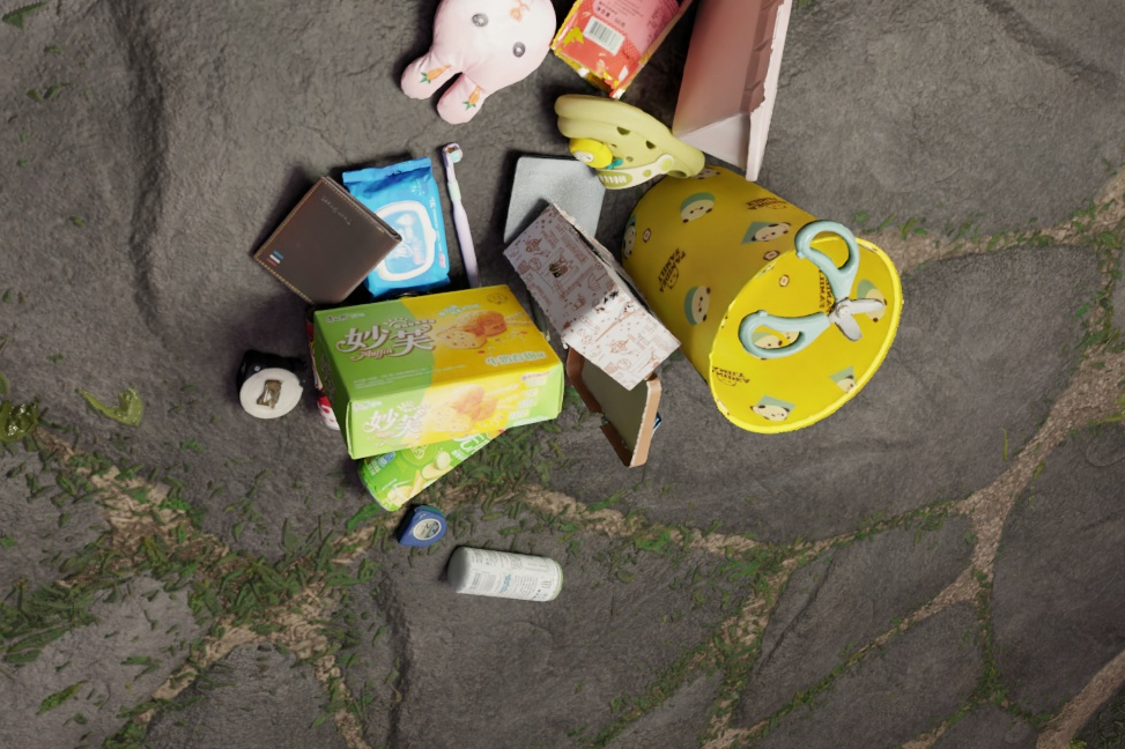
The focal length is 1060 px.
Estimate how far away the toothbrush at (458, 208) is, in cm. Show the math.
Edge pixels: (451, 142), (470, 287)
Real size across the line of sight: about 15.4 cm
Size in the image = sqrt((470 - 451)^2 + (287 - 142)^2) = 146 px
Depth = focal length * real size / size in the image = 1060 * 15.4 / 146 = 111.8 cm
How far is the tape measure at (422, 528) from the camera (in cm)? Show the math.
Edge pixels: (397, 529), (447, 529)
Real size across the line of sight: about 6.1 cm
Size in the image = 447 - 397 = 50 px
Depth = focal length * real size / size in the image = 1060 * 6.1 / 50 = 129.3 cm
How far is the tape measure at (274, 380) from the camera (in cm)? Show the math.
Edge pixels: (235, 379), (304, 379)
Real size across the line of sight: about 7.2 cm
Size in the image = 304 - 235 = 69 px
Depth = focal length * real size / size in the image = 1060 * 7.2 / 69 = 110.6 cm
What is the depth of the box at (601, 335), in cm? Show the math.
Edge pixels: (510, 240), (648, 454)
Real size across the line of sight: about 27.7 cm
Size in the image = sqrt((648 - 510)^2 + (454 - 240)^2) = 255 px
Depth = focal length * real size / size in the image = 1060 * 27.7 / 255 = 115.1 cm
